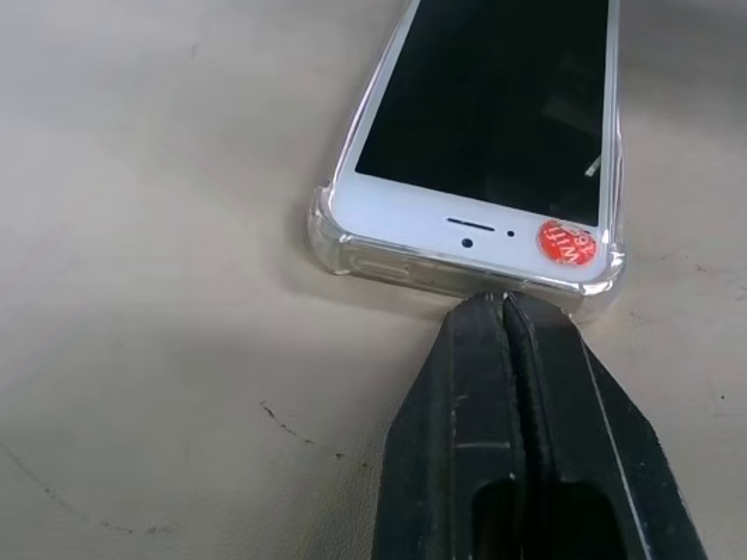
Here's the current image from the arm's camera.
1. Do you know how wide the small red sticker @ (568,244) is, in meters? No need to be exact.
0.01 m
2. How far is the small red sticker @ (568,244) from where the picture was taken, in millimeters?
108 mm
